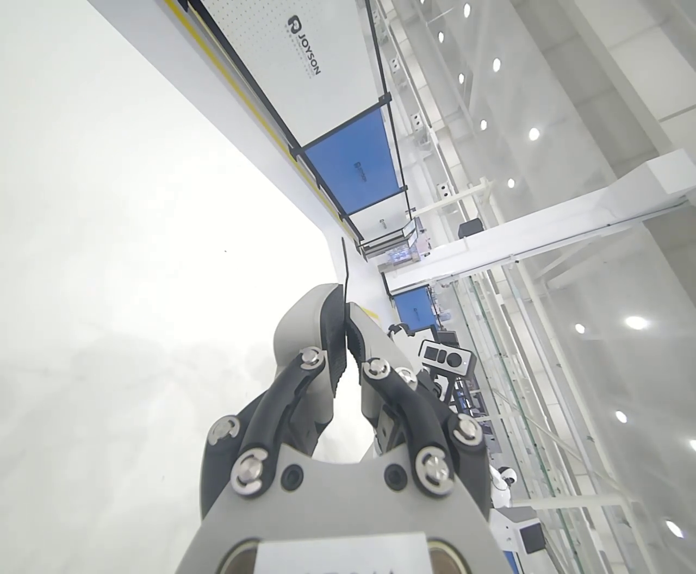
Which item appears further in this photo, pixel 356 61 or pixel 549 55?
pixel 549 55

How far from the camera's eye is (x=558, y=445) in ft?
15.512

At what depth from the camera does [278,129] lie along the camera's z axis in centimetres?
218.9

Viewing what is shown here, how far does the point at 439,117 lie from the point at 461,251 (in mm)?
3539

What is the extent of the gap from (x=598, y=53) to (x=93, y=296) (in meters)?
4.440

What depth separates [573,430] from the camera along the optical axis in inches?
171.10

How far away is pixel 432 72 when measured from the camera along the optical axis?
528.6 cm

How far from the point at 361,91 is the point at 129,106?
2.385 m

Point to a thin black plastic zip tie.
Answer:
(347,269)

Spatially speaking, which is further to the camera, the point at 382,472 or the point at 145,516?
the point at 145,516

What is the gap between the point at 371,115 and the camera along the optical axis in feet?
7.256

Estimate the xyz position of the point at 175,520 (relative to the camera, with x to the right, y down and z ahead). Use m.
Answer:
(-0.125, 0.160, 0.176)

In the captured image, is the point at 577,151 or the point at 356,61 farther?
the point at 577,151

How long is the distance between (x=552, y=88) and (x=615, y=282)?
2.869 meters

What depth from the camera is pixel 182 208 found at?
0.272 m

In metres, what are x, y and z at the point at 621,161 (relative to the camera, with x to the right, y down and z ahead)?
(3.310, -1.719, 2.801)

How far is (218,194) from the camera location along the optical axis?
33.4 centimetres

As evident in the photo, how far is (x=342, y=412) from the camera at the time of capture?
0.481m
